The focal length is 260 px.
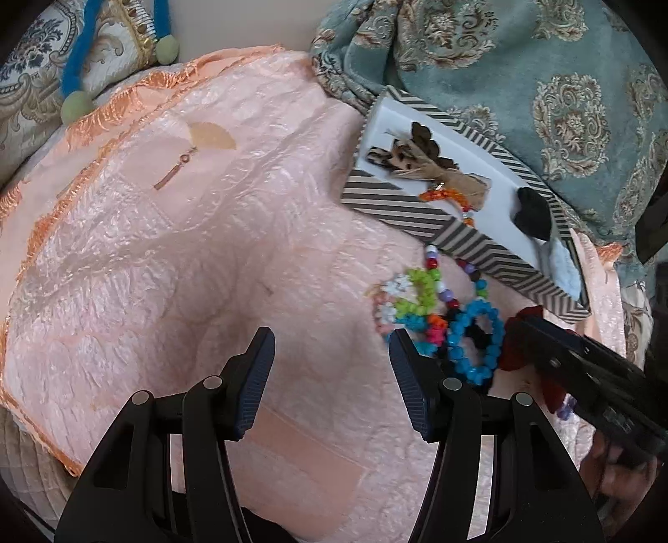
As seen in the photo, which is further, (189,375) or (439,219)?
(439,219)

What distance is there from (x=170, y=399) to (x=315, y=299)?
3.94 inches

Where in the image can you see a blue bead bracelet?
(476, 338)

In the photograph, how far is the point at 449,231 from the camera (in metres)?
0.177

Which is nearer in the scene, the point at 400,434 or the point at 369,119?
the point at 400,434

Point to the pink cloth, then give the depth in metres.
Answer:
(167, 272), 0.117 metres

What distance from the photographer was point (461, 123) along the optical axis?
284 millimetres

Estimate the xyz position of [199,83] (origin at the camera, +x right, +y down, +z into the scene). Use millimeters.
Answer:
(-175, -254, 240)

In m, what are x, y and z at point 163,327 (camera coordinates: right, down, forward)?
(-0.086, 0.028, 0.110)

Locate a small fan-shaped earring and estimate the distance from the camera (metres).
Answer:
(201, 146), 0.201 metres

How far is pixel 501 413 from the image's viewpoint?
0.061 m

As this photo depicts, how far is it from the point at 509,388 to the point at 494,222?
18.0 cm

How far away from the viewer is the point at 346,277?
166 mm

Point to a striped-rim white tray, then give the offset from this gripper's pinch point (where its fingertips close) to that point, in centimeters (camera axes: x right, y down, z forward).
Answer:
(401, 209), offset (5.1, -8.1, 4.6)

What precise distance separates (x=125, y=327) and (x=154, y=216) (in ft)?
0.294

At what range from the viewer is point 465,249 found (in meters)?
0.187

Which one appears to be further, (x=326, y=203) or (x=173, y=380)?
(x=326, y=203)

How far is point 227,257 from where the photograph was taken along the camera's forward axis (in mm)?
132

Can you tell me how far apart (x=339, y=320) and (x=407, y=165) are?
0.154 metres

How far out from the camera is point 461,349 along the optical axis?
0.488ft

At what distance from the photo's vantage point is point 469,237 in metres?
0.174

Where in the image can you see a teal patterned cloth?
[522, 63]
